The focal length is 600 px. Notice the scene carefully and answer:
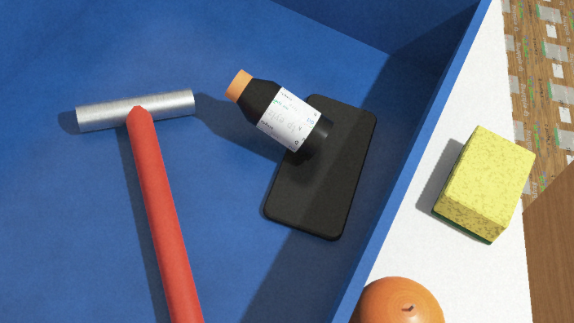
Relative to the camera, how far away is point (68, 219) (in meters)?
0.529

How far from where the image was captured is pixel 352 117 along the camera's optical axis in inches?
24.69

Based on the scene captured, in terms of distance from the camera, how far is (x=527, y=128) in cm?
188.2

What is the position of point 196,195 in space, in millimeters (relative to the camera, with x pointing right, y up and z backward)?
(-85, -32, -560)

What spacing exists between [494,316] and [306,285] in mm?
173

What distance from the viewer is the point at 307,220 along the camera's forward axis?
55.2 cm

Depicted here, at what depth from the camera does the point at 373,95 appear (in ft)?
2.165

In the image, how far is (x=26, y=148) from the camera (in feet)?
1.845

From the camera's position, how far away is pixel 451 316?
53.1cm

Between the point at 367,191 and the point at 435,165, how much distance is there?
87 mm

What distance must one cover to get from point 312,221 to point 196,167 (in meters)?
0.123

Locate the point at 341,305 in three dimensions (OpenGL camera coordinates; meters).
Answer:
(0.036, -0.095, -0.396)

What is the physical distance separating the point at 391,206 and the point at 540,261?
0.852 m

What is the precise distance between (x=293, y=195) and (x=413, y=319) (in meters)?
0.170

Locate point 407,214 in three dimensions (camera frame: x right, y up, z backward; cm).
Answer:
(11.8, -5.1, -58.4)

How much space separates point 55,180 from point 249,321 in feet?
0.717

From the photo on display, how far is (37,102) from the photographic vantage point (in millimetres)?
593

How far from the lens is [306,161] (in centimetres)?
58.9
